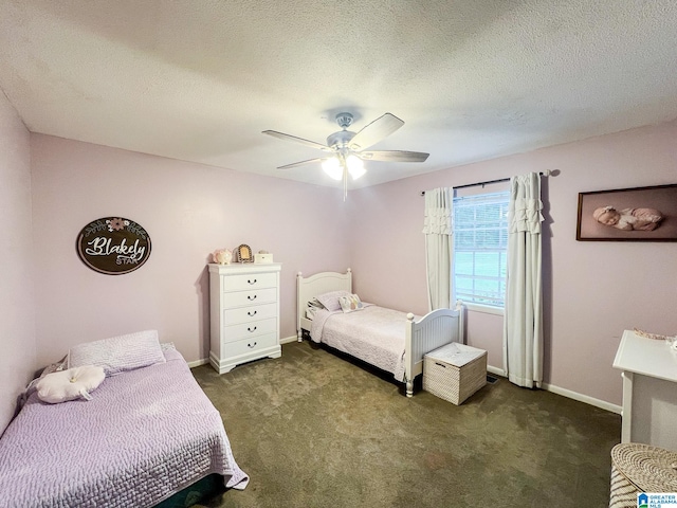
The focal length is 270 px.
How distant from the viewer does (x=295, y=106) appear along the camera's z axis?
187 centimetres

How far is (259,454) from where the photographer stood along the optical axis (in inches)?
74.4

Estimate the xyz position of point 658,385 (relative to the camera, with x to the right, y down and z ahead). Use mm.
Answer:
(1655, 681, 1416)

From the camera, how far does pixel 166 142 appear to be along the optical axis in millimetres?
2553

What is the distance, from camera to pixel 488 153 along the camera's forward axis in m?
2.89

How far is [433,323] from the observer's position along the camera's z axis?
2820mm

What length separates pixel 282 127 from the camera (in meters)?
2.22

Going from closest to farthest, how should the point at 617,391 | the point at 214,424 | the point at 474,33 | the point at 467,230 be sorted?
the point at 474,33, the point at 214,424, the point at 617,391, the point at 467,230

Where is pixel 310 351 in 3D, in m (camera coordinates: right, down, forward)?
(-0.38, 1.31, 3.68)

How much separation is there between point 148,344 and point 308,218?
2556 millimetres

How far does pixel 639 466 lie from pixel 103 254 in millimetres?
3975

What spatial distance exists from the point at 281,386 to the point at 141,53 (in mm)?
2753

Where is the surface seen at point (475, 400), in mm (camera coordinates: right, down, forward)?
(1257, 1344, 2512)

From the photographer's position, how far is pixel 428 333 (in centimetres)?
277

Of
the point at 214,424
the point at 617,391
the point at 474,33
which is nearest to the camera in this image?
the point at 474,33

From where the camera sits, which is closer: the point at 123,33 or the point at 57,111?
the point at 123,33

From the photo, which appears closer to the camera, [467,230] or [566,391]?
[566,391]

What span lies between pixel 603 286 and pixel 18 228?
4666mm

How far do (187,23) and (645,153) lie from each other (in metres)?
3.27

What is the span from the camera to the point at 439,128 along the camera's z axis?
2.25 metres

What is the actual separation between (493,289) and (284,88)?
9.69ft

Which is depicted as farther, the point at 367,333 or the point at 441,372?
the point at 367,333

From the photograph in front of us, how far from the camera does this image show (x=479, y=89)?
1.68 m
